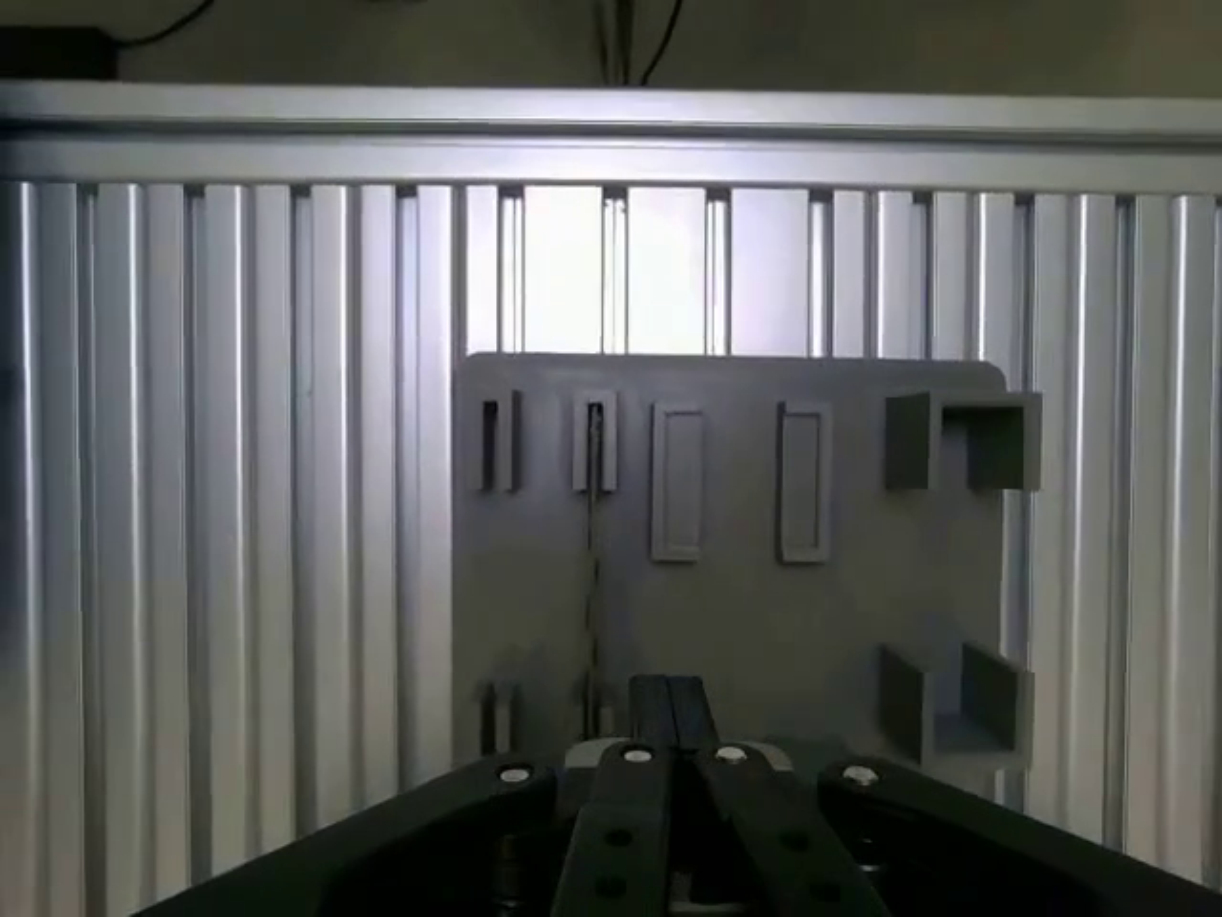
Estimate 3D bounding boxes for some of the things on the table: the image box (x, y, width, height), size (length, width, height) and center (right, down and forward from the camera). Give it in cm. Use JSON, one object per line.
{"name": "gray plastic fixture board", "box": [453, 355, 588, 428], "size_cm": [20.5, 14.6, 4.5], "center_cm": [4.5, 3.6, 26.7]}

